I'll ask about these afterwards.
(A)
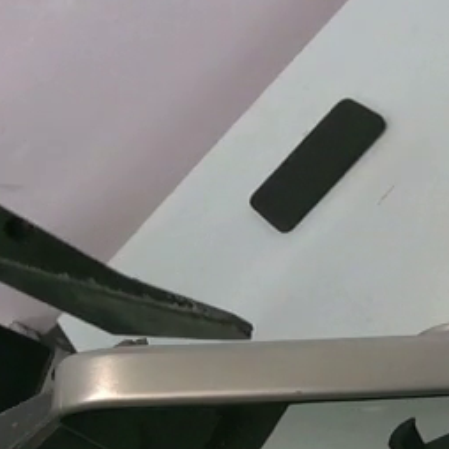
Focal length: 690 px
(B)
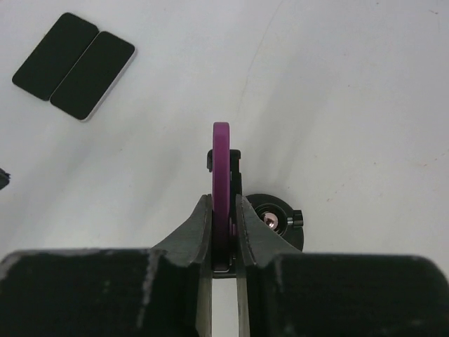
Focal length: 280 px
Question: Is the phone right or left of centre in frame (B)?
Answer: Left

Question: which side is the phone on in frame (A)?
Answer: Right

